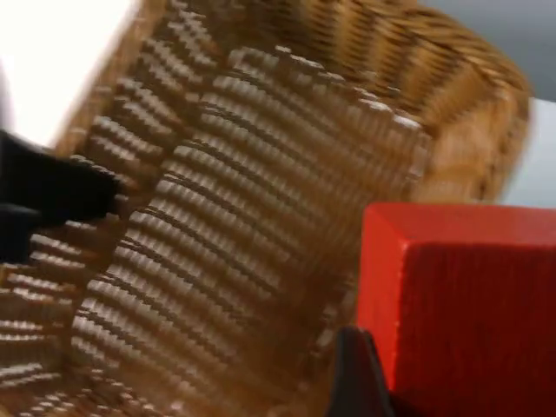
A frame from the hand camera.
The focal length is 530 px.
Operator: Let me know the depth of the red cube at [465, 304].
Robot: 0.092 m.
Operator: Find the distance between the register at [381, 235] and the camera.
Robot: Not found.
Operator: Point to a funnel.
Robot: Not in view.
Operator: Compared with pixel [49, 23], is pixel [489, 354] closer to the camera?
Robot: Yep.
